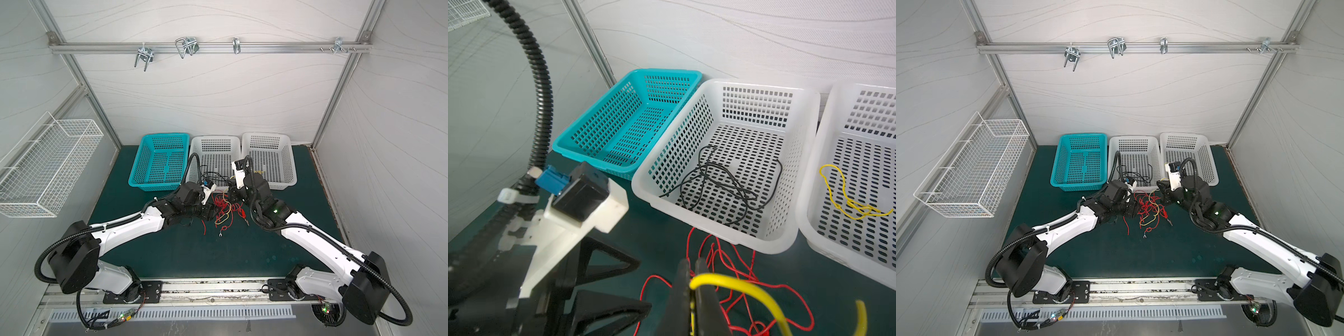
Along the camera's viewing axis, the spot at pixel (606, 304) is 6.5 inches out.
Comparing the spot at pixel (831, 223) with the spot at pixel (623, 56), the nearer to the camera is the spot at pixel (831, 223).
Looking through the camera, the spot at pixel (676, 44) is about 20.7 inches away.
The distance from the camera to the spot at pixel (472, 66) minus the distance to the spot at pixel (844, 291) comes out to 10.1 inches.
